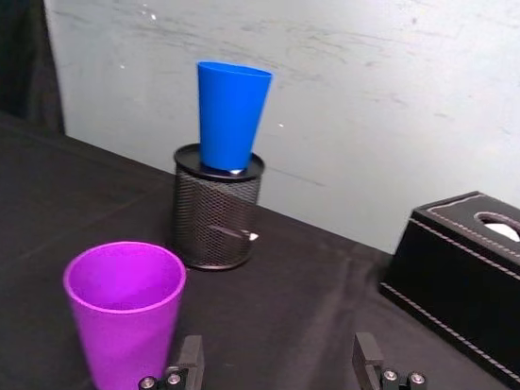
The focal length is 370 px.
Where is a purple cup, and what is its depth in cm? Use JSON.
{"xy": [125, 287], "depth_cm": 23.7}
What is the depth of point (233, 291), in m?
0.333
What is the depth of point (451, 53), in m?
0.551
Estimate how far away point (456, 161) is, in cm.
60.5
